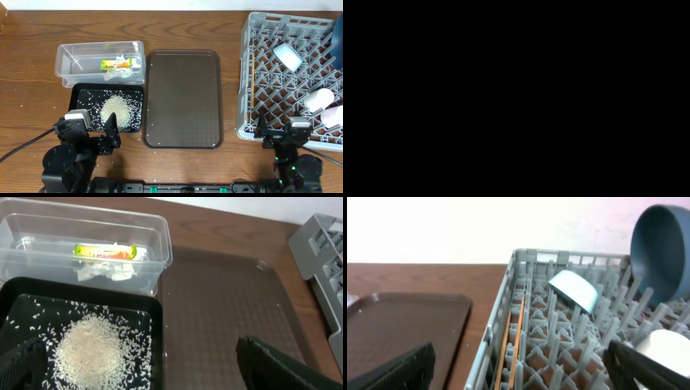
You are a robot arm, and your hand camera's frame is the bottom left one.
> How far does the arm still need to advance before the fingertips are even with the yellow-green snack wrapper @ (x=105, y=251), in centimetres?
about 36.6 cm
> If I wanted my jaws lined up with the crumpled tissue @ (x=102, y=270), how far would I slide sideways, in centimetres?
6.6 cm to the left
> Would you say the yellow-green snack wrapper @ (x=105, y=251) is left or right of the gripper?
left
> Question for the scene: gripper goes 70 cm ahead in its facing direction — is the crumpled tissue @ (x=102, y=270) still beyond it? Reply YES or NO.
NO
